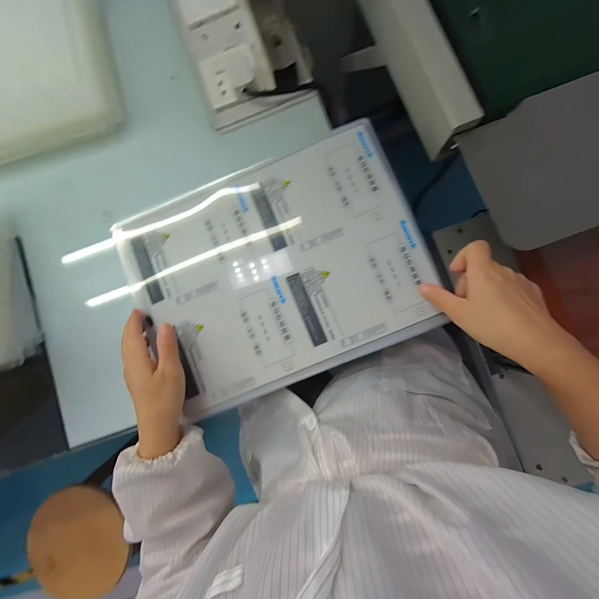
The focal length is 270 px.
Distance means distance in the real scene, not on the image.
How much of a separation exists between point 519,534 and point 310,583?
4.96 inches

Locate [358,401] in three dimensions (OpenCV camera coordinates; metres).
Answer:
(0.073, 0.126, 0.332)

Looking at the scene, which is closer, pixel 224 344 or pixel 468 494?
pixel 468 494

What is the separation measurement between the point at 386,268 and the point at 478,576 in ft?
0.90

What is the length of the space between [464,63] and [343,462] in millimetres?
533

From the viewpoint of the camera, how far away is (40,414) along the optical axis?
54.4 cm

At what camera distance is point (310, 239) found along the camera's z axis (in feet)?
1.15

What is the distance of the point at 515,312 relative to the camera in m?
0.25

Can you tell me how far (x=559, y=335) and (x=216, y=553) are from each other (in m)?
0.35

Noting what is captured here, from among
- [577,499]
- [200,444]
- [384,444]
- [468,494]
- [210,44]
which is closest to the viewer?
[577,499]

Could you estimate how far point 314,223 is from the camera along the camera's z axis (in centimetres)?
35.5

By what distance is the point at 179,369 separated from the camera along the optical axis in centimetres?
31.2

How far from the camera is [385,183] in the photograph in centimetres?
35.1

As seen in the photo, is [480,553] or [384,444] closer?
[480,553]

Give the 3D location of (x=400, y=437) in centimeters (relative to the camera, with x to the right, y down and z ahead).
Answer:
(10.3, 14.0, 27.1)

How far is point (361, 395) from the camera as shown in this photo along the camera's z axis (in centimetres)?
33.7

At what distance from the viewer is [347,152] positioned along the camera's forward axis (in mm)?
359

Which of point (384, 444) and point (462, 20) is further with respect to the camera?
point (462, 20)

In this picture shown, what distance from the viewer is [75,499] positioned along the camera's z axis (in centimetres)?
80.3

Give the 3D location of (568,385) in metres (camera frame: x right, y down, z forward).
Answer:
(0.234, 0.074, 0.233)

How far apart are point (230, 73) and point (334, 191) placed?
0.838ft

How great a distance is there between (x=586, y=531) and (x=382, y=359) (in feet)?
0.83

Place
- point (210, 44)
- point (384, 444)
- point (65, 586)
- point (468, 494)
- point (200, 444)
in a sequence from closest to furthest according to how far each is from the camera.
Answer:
point (468, 494) < point (384, 444) < point (200, 444) < point (210, 44) < point (65, 586)
